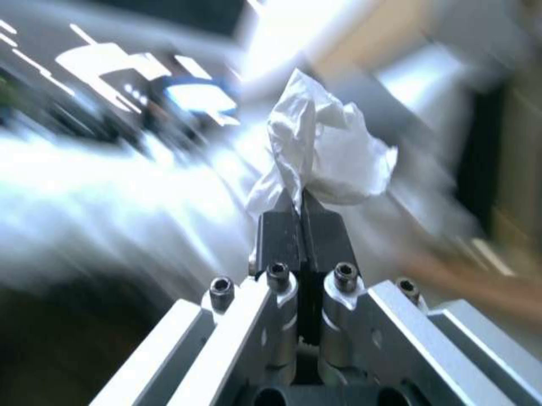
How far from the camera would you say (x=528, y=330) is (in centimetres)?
31.9
